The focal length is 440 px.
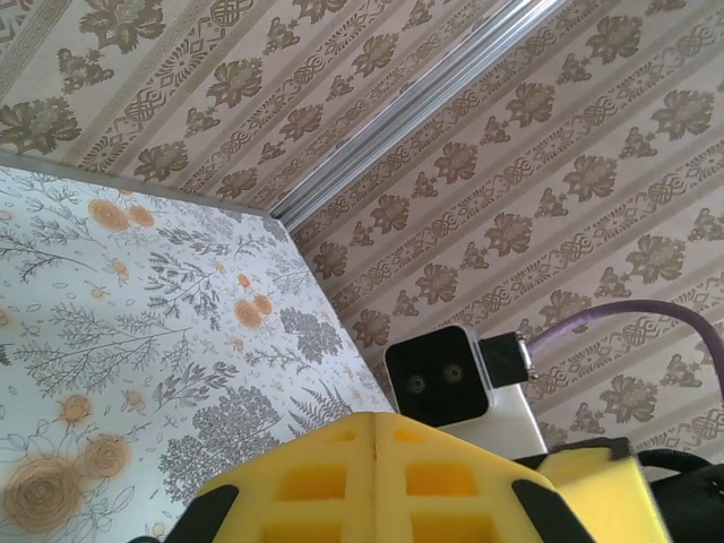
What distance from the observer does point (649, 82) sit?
1.947ft

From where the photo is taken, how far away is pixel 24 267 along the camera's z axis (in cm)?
33.5

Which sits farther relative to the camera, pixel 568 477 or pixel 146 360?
pixel 146 360

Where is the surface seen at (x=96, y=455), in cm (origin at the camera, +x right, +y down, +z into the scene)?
(-18.3, 12.4, 29.6)

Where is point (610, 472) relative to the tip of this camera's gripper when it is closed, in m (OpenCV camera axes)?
(0.056, 0.013, 0.010)

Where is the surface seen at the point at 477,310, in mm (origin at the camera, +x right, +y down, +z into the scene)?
(173, 59, 681)

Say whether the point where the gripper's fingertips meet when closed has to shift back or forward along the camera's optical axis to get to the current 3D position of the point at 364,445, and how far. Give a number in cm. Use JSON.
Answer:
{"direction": "back", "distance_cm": 1.8}

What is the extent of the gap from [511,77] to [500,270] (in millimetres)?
294

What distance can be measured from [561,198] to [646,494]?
0.60m

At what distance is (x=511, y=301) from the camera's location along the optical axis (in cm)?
66.1

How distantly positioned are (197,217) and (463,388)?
0.47 m

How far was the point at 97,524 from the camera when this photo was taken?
273mm

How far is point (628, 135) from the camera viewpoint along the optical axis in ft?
1.98

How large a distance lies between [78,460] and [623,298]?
635 millimetres

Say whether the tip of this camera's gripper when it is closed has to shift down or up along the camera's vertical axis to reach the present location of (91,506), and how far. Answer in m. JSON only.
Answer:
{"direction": "down", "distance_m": 0.114}

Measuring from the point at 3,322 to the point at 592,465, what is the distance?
1.179 ft

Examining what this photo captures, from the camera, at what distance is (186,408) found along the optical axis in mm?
376

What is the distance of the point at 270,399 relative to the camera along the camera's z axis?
47.0cm

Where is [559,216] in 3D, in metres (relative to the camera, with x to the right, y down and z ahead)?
(0.281, -0.081, 0.636)

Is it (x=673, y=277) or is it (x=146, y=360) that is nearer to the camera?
(x=146, y=360)

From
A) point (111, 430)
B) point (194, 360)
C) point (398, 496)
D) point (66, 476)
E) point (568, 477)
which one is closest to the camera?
point (398, 496)

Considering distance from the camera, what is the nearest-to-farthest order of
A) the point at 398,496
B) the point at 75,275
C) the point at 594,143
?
1. the point at 398,496
2. the point at 75,275
3. the point at 594,143

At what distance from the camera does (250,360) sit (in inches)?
19.00

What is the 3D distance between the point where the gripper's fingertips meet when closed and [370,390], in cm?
58.2

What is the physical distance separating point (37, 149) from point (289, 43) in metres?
0.28

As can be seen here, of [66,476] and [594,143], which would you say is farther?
[594,143]

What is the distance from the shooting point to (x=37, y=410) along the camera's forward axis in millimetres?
284
